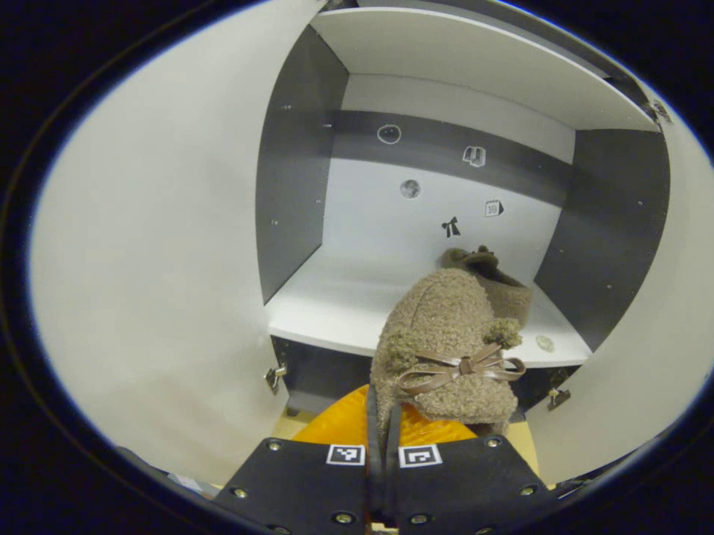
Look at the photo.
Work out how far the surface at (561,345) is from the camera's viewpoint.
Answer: approximately 0.310 m
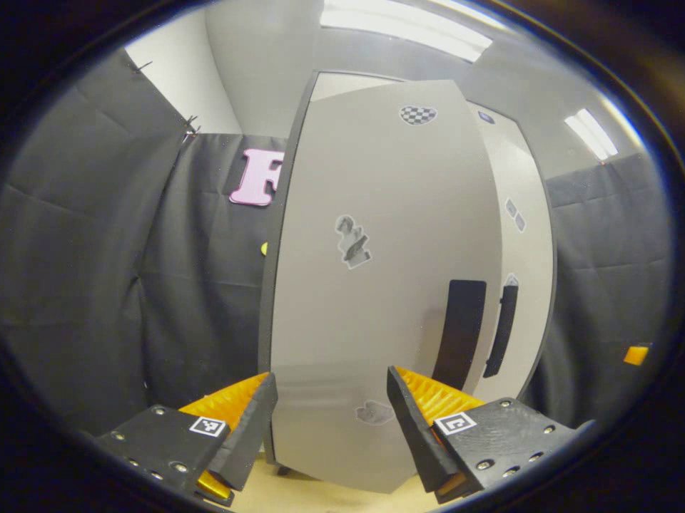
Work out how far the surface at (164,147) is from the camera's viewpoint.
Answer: approximately 0.680 m
